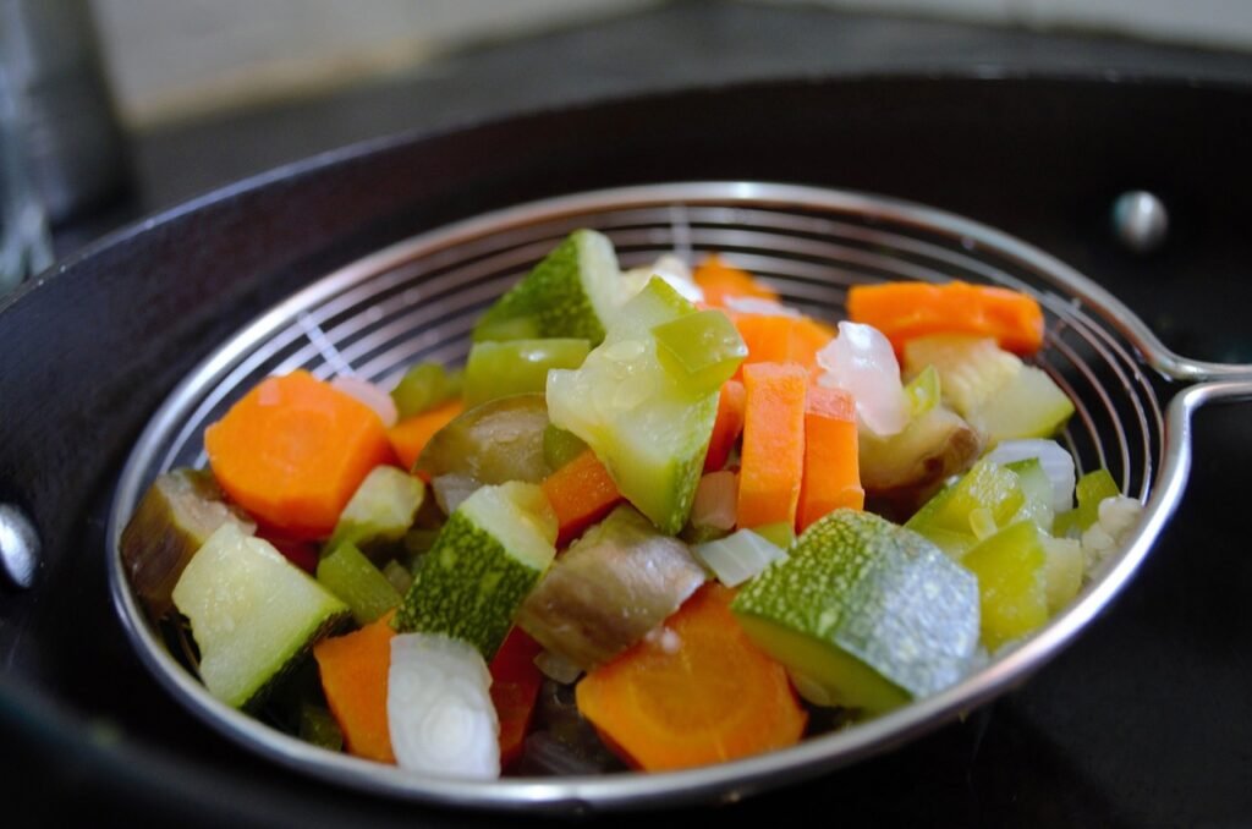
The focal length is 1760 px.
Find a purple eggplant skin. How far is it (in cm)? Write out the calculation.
Location: (610, 589)
Opposite edges: (534, 637), (680, 542)
Span in the image = sqrt((680 - 534)**2 + (637 - 542)**2) = 174 px
Physical span ~ 2.2 cm
Depth = focal length * physical span / span in the image = 1760 * 2.2 / 174 = 22.3 cm
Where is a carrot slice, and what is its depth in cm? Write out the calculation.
Location: (692, 692)
Opposite edges: (577, 703), (788, 685)
Span in the image = sqrt((788 - 577)**2 + (703 - 685)**2) = 212 px
Physical span ~ 2.6 cm
Depth = focal length * physical span / span in the image = 1760 * 2.6 / 212 = 21.6 cm
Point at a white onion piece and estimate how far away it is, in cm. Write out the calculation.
Location: (440, 708)
Opposite edges: (416, 633), (466, 777)
Span in the image = sqrt((466 - 416)**2 + (777 - 633)**2) = 152 px
Physical span ~ 1.9 cm
Depth = focal length * physical span / span in the image = 1760 * 1.9 / 152 = 22.0 cm
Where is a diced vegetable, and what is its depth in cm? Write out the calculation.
Location: (640, 410)
Opposite edges: (618, 312), (665, 530)
Span in the image = sqrt((665 - 618)**2 + (530 - 312)**2) = 223 px
Physical span ~ 2.9 cm
Depth = focal length * physical span / span in the image = 1760 * 2.9 / 223 = 22.9 cm
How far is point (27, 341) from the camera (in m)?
0.259
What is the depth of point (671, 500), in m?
0.226
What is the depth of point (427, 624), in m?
0.227
